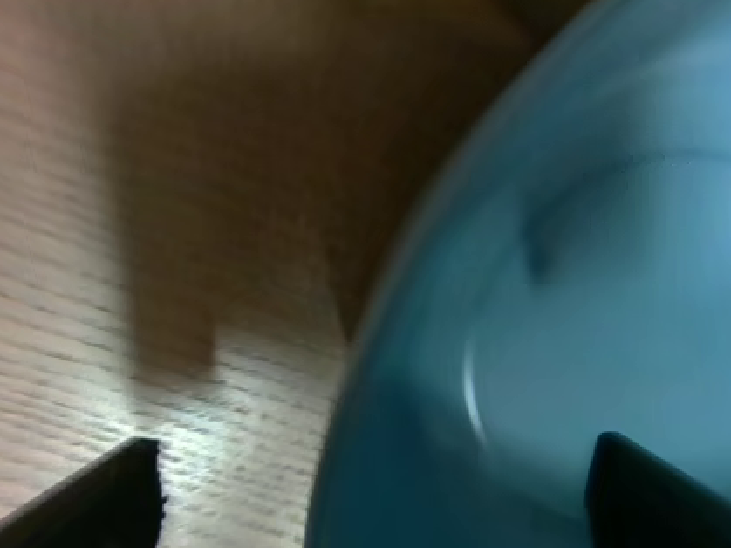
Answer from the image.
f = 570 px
How far is pixel column 234, row 138 located from pixel column 365, row 56, in cm? Answer in JSON.
Answer:
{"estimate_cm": 3.0}
From the camera, how far is pixel column 365, row 56, in cm? Answer in JSON.
Answer:
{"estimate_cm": 10.9}
Any idea how far pixel column 414, row 243 is from pixel column 51, row 419, in cm? Answer in JSON.
Answer:
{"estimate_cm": 8.4}
